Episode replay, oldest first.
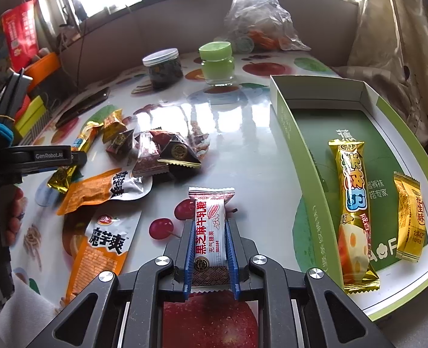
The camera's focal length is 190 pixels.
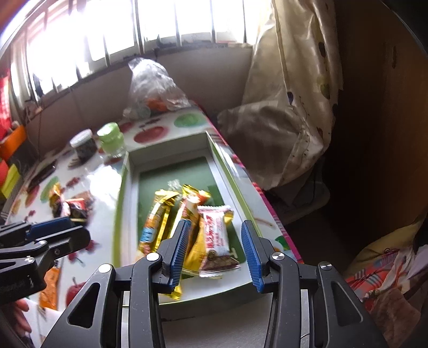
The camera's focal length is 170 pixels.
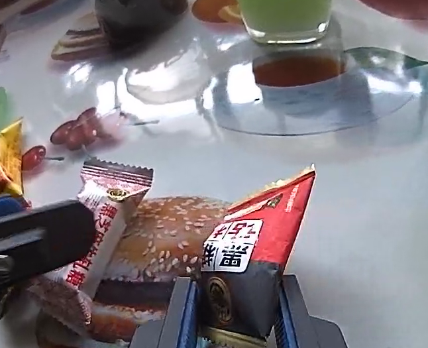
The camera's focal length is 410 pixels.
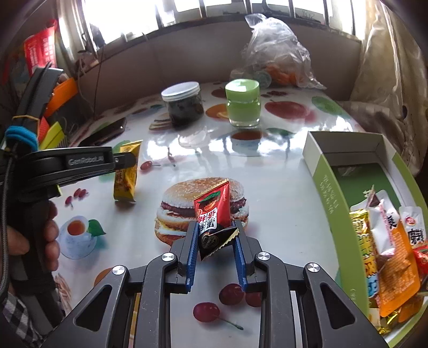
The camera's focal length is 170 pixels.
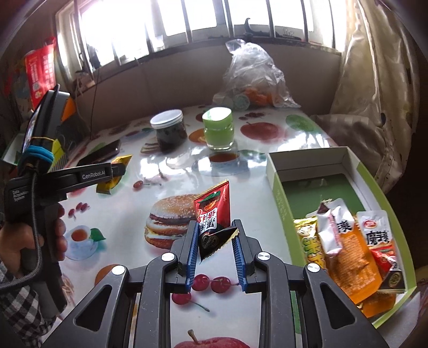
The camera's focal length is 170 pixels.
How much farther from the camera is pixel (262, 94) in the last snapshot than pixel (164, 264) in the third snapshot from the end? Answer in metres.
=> 0.225 m
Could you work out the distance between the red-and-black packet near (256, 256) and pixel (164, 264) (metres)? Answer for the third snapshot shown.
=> 0.057 m
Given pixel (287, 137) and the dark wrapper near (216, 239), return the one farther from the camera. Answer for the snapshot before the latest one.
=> Pixel (287, 137)
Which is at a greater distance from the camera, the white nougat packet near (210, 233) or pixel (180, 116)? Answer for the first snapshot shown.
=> Pixel (180, 116)
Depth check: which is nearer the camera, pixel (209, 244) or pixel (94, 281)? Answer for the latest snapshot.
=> Pixel (209, 244)
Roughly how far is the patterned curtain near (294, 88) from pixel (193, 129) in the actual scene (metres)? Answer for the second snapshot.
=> 0.340 m
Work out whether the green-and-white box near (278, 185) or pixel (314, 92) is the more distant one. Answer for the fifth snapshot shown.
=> Pixel (314, 92)
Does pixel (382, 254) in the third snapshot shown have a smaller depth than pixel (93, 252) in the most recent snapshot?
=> Yes
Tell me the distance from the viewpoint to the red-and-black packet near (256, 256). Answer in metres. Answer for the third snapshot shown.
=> 0.107 m
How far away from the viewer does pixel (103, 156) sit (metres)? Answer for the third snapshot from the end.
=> 0.200 m
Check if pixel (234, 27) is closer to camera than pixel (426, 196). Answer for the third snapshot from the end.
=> No
